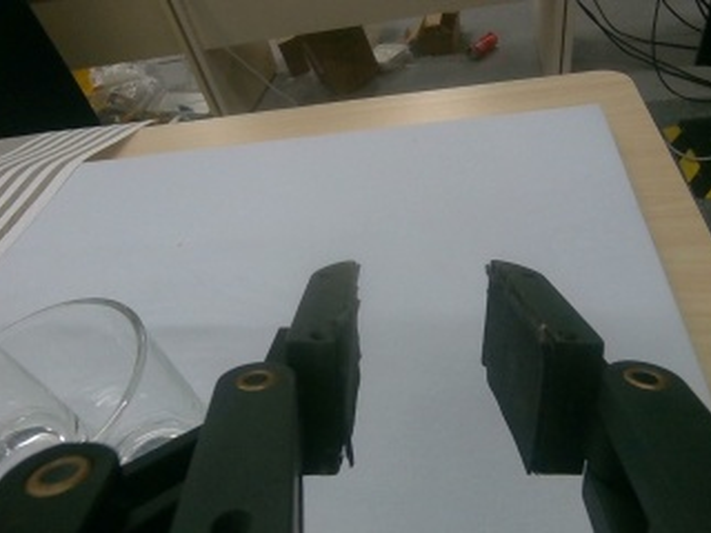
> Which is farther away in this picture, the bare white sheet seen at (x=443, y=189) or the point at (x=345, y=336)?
The bare white sheet seen at (x=443, y=189) is farther.
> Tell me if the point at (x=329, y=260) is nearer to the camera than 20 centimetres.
no
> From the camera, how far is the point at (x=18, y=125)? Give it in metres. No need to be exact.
It's about 1.40 metres away.
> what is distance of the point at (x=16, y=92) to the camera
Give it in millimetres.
Approximately 1366 millimetres.
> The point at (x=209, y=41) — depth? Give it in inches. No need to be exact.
The camera is 66 inches from the point at (x=209, y=41).
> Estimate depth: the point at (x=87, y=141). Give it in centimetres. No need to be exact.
Approximately 53 centimetres.
